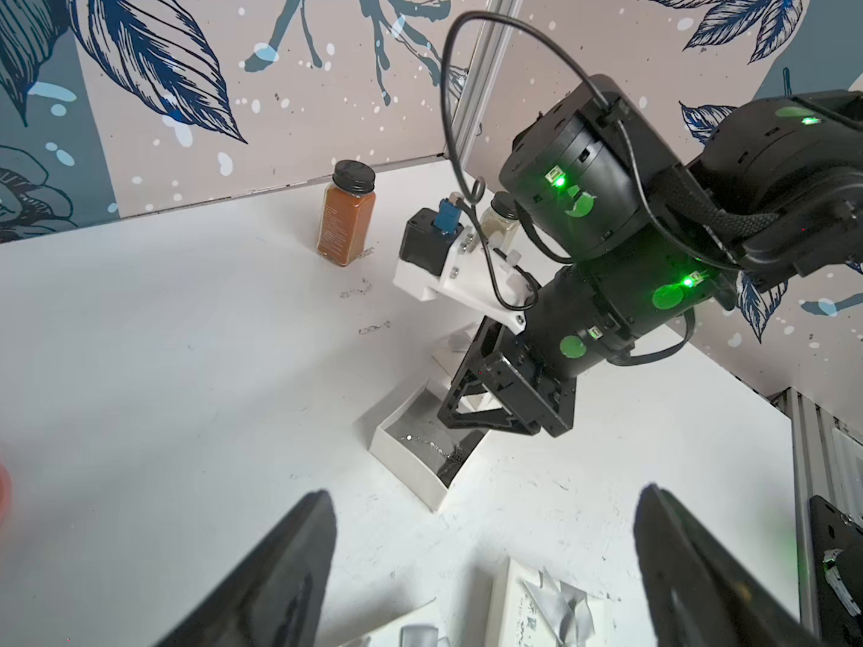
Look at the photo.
Input: If you use the box at (x=516, y=625) as a reference, is the spice jar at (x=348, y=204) on the left or the right in the photo?
Output: left
Input: If the gripper picked up the box at (x=516, y=625), would it bring it closer to the camera or farther from the camera to place it at the spice jar?
Output: farther
Input: On screen, must the box at (x=516, y=625) move down or up to reach the spice jar?
Output: up
